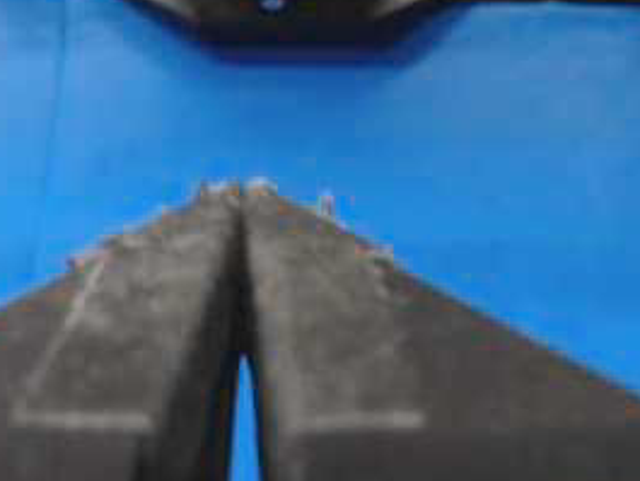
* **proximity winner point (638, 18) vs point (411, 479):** Point (411, 479)
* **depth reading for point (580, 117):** 70.9 cm
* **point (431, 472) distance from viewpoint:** 8.1 cm
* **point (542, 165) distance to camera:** 67.5 cm
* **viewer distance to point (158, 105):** 70.0 cm
